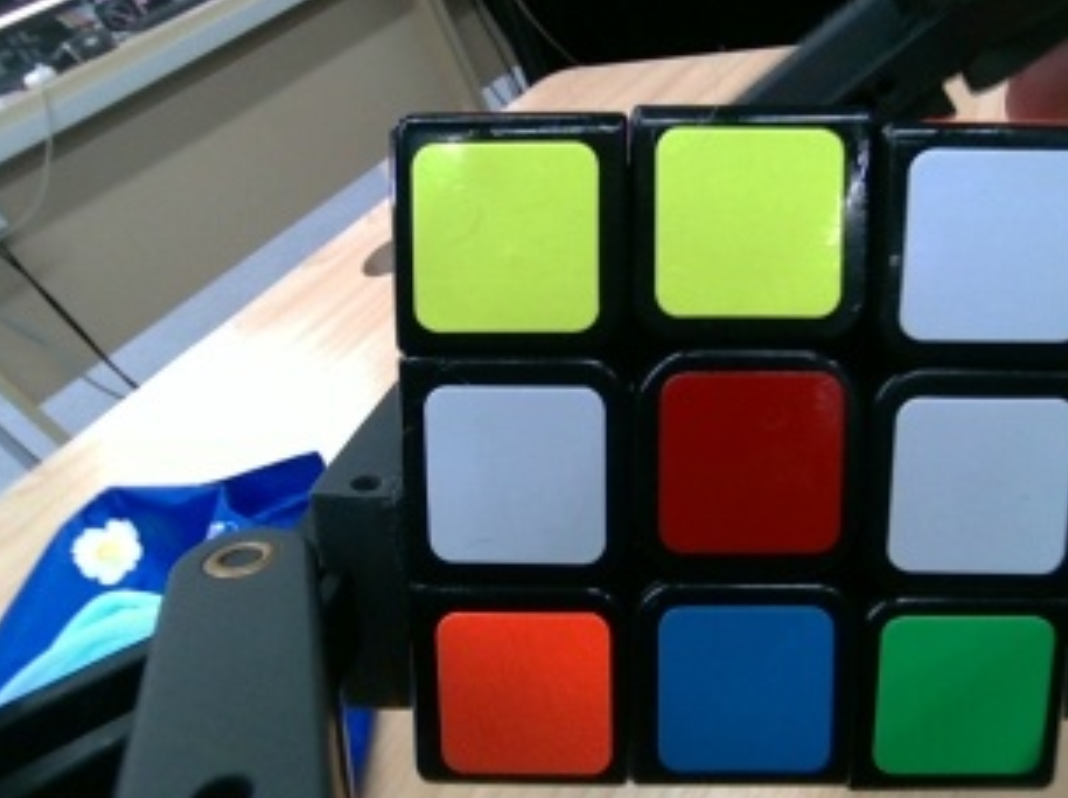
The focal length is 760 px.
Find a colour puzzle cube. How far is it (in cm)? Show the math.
Position in the image: (751, 309)
Edges: (756, 110), (756, 778)
Span in pixels = 778 - 110 = 668 px
Physical span ~ 6.2 cm
Distance from the camera = focal length * physical span / span in pixels = 760 * 6.2 / 668 = 7.1 cm
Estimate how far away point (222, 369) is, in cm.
41.9
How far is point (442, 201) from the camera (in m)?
0.066
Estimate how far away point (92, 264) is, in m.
1.310
